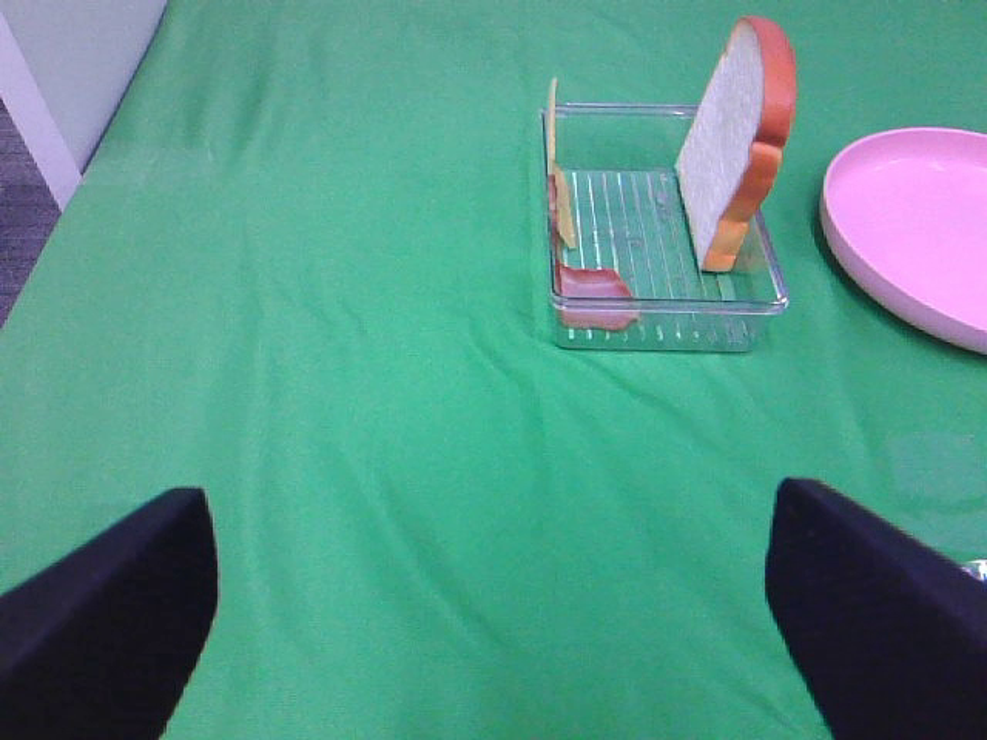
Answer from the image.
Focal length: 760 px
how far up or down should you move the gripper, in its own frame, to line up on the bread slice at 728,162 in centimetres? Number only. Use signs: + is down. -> -0.6
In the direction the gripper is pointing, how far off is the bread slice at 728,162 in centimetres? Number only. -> 36.9
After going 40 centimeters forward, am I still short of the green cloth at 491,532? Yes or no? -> no
